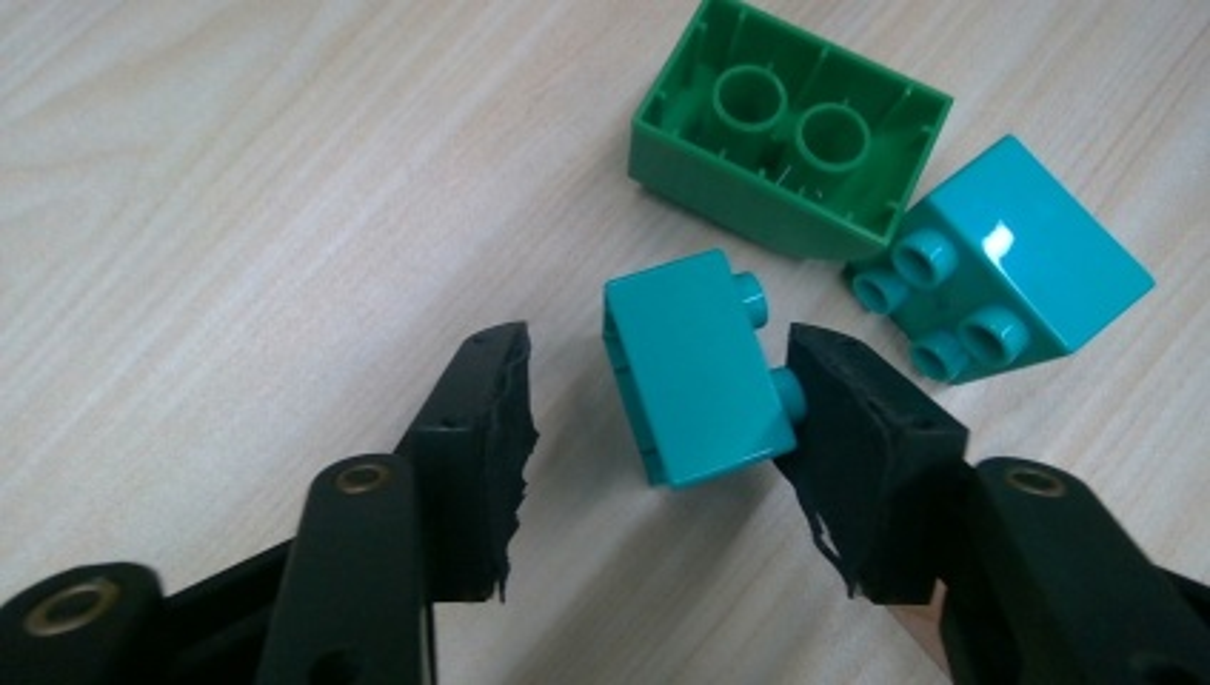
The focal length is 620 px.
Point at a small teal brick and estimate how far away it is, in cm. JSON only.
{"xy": [1003, 281], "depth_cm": 9.3}
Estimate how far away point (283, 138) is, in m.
0.13
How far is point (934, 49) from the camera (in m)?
0.14
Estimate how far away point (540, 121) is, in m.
0.13
